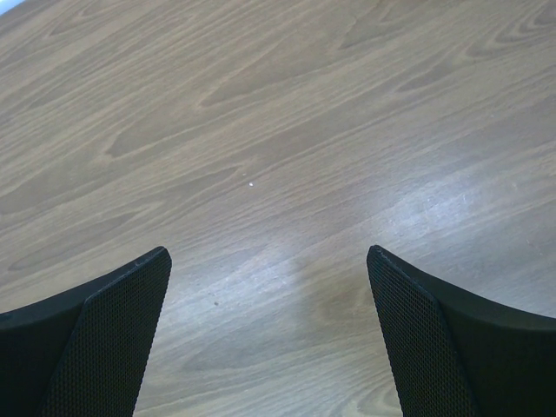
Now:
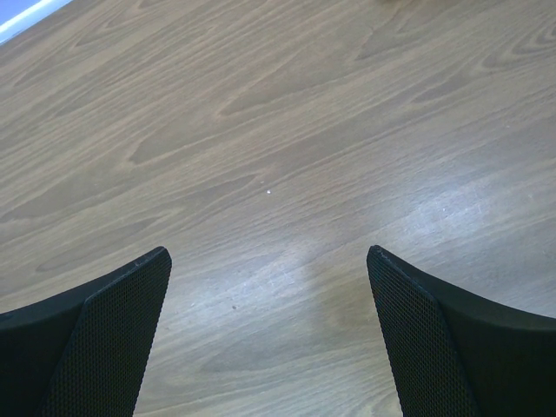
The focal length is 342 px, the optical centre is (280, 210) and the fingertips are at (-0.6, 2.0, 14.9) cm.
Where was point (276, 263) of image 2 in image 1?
[259, 257]
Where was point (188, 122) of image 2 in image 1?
[168, 113]
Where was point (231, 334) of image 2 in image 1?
[213, 331]
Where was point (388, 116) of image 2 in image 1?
[373, 106]
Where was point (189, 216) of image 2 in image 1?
[170, 210]
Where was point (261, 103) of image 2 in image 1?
[243, 94]
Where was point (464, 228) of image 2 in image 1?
[449, 218]
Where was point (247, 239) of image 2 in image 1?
[229, 233]
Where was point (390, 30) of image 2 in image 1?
[373, 19]
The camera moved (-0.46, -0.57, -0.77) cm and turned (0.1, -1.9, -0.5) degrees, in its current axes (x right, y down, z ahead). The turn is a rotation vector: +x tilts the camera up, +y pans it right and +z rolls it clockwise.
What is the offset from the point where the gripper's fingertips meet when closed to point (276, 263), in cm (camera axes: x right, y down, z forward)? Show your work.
In image 1: (259, 257)
Lens distortion: small
Without the rotation = (259, 257) rotated by (-0.1, 1.9, 0.5) degrees = (270, 257)
Parallax in x = 270 − 276 = -6 px, too small to triangulate
Estimated depth ≈ 28.7 cm
Right of the camera = (x − centre x) × depth / focal length = (276 − 280) × 28.7 / 342 = -0.3 cm
Down from the camera = (y − centre y) × depth / focal length = (263 − 210) × 28.7 / 342 = 4.4 cm
Offset = (right, down, depth) − fingertips = (-0.3, 4.4, 28.7) − (-0.6, 2.0, 14.9) = (0.3, 2.4, 13.8) cm
Between the fingers? no
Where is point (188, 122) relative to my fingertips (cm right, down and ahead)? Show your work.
In image 1: (168, 113)
Lens distortion: small
Without the rotation = (168, 113) rotated by (-0.1, 1.9, 0.5) degrees = (181, 114)
Parallax in y = 114 − 122 = -8 px, too small to triangulate
Estimated depth ≈ 33.5 cm
Right of the camera = (x − centre x) × depth / focal length = (188 − 280) × 33.5 / 342 = -9.0 cm
Down from the camera = (y − centre y) × depth / focal length = (122 − 210) × 33.5 / 342 = -8.6 cm
Offset = (right, down, depth) − fingertips = (-9.0, -8.6, 33.5) − (-0.6, 2.0, 14.9) = (-8.4, -10.6, 18.6) cm
Between the fingers? no
